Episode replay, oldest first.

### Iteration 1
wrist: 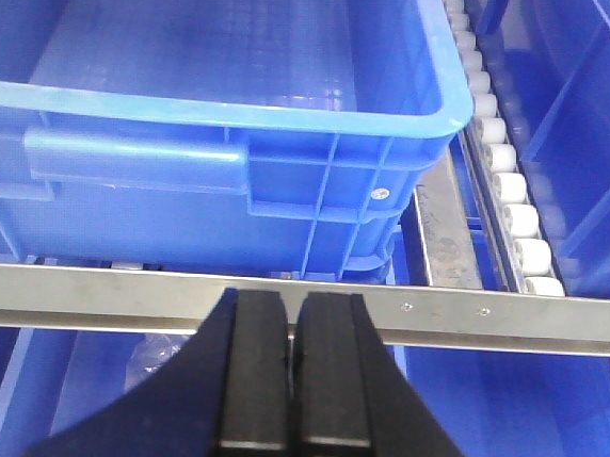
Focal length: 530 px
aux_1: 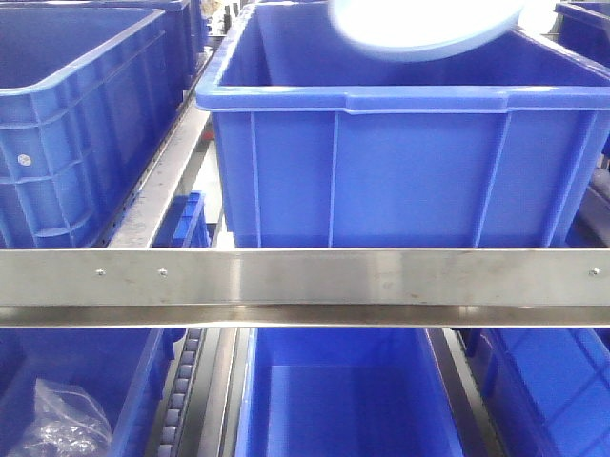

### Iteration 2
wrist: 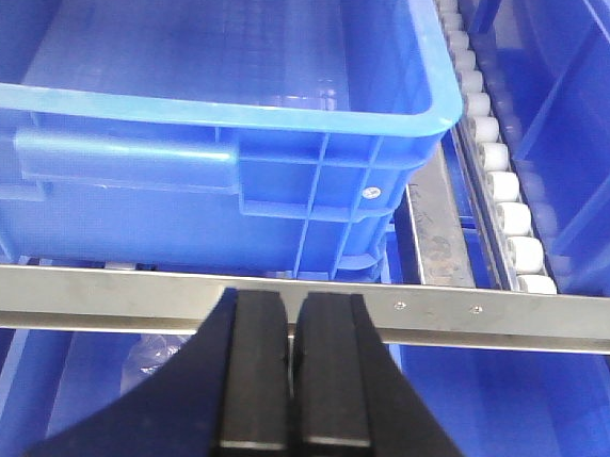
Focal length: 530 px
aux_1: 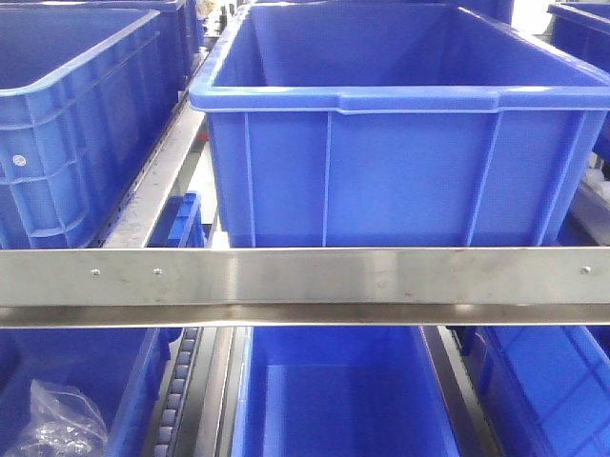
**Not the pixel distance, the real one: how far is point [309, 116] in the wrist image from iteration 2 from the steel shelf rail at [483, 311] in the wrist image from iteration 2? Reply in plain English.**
About 7.8 inches, straight-line.

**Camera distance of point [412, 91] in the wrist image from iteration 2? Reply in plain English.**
It's about 11.6 inches away.

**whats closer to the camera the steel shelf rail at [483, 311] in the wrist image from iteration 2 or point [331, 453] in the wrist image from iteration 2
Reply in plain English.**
Point [331, 453] in the wrist image from iteration 2, I think.

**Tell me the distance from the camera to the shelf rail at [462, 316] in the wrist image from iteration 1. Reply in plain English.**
14.3 inches or so.

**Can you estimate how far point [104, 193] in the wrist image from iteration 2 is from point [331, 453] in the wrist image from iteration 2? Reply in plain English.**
Around 9.9 inches.

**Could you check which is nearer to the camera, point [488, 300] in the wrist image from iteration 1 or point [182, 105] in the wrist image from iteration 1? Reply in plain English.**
The nearer one is point [182, 105] in the wrist image from iteration 1.

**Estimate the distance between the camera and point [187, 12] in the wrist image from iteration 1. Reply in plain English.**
Its depth is about 21.8 inches.

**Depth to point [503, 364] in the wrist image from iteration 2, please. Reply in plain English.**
The camera is 35.1 inches from point [503, 364] in the wrist image from iteration 2.

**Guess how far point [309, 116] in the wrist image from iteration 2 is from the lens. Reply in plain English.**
Point [309, 116] in the wrist image from iteration 2 sits about 9.7 inches away.

